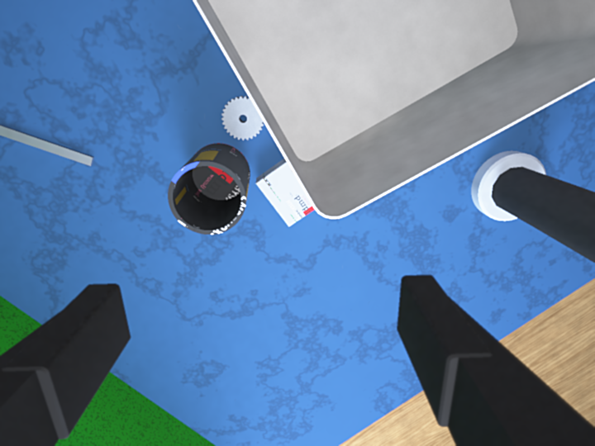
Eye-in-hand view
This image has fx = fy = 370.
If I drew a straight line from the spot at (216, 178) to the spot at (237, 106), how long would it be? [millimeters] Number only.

92

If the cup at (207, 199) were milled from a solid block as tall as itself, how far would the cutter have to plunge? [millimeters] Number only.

100

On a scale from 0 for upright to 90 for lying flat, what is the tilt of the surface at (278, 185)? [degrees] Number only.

90

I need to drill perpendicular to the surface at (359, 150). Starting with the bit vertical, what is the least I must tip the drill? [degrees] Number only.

90

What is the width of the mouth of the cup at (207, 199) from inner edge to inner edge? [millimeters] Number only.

65

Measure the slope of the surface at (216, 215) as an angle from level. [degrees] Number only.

90

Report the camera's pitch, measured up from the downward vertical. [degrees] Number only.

22

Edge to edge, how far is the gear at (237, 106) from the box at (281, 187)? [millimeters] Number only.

43

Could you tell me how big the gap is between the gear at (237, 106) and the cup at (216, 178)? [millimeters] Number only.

14

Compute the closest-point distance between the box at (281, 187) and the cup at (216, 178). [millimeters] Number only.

8

